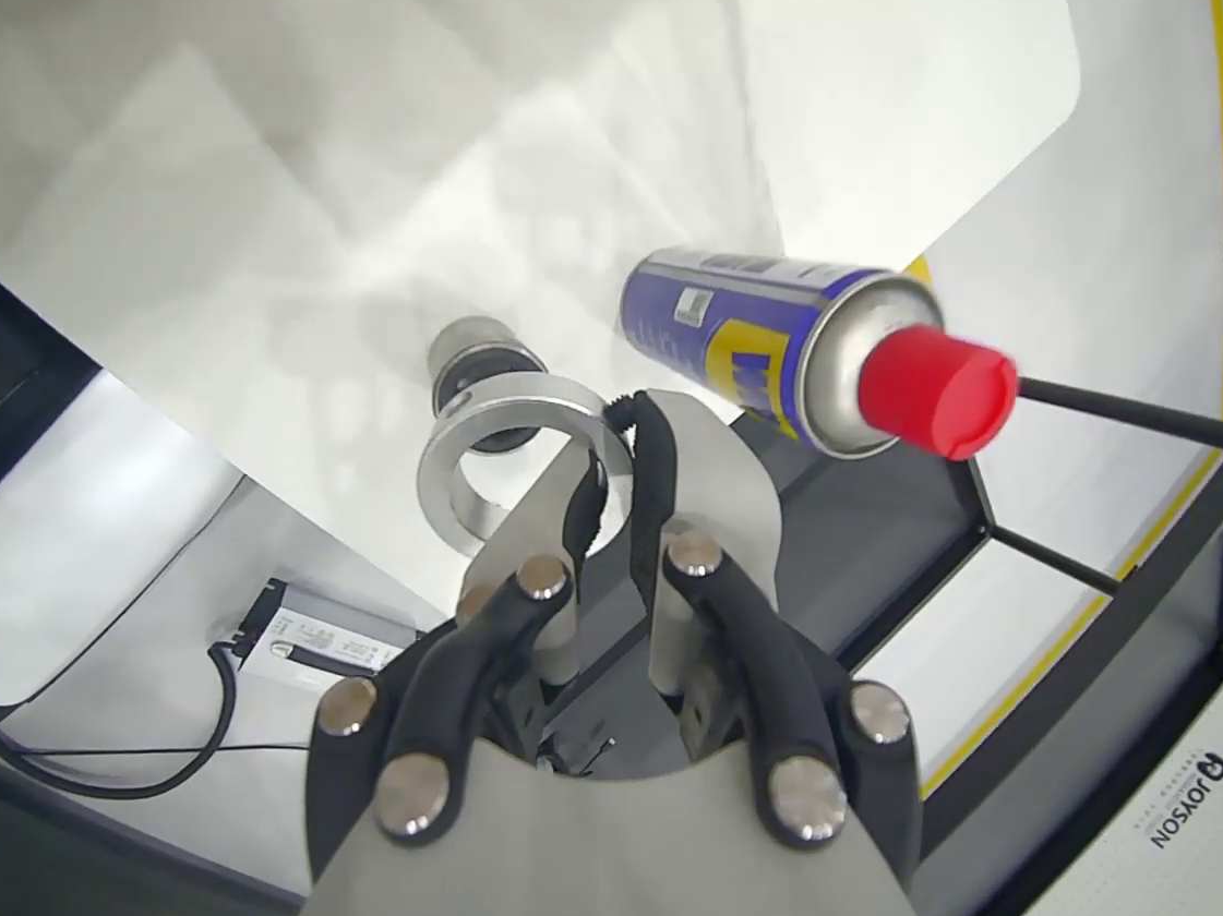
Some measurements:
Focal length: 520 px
What's the distance from my viewpoint to the red cap?
(1) 29.5 centimetres (2) 13.4 centimetres (3) 43.8 centimetres (4) 19.9 centimetres
2
Jaw opening for the red cap?
(1) 4.1 centimetres (2) 2.5 centimetres (3) 6.8 centimetres
1
